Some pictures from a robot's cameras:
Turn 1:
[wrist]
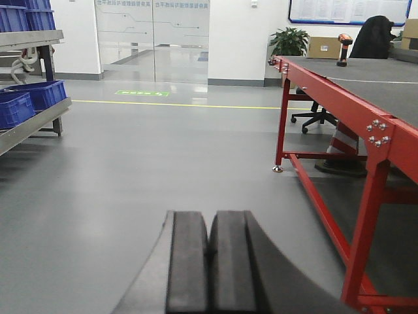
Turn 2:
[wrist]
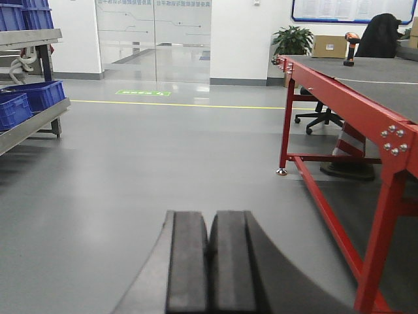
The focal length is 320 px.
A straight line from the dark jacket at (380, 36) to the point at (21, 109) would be 2.8 metres long.
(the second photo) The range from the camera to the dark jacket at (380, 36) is 2.8 metres.
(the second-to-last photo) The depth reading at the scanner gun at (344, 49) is 2.0 metres.
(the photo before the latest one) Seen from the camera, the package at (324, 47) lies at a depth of 2.4 metres.
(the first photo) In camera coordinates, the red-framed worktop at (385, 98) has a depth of 1.1 metres.
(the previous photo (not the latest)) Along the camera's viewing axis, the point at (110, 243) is 1.5 metres out.
